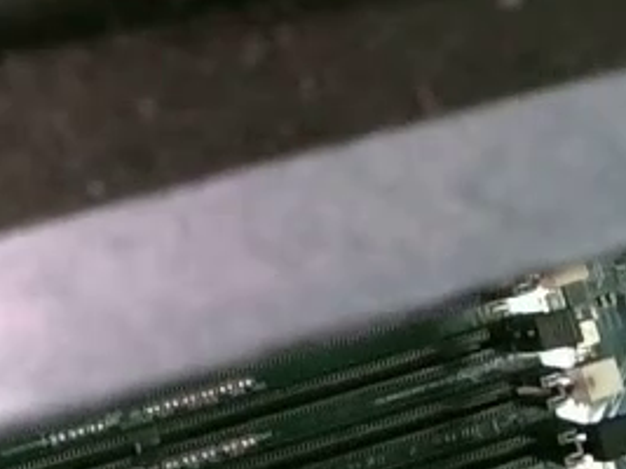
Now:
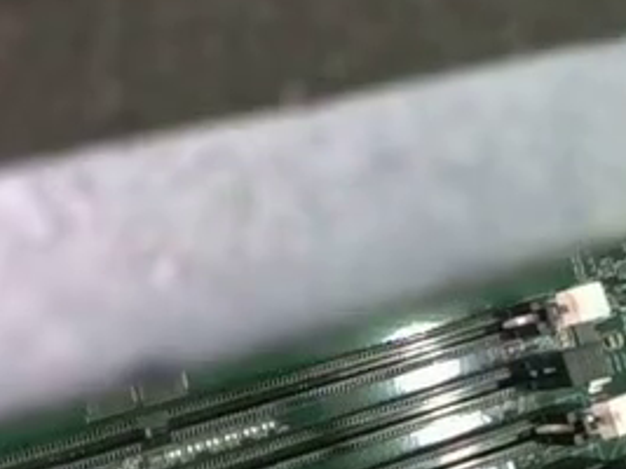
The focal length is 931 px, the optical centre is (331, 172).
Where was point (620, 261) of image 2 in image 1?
hidden
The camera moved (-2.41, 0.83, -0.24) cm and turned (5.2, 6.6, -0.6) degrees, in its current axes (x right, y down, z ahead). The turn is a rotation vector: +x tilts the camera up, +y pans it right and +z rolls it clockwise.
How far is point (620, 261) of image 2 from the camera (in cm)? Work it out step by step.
Match in image 1: hidden, so can't triangulate
Depth: about 19.0 cm
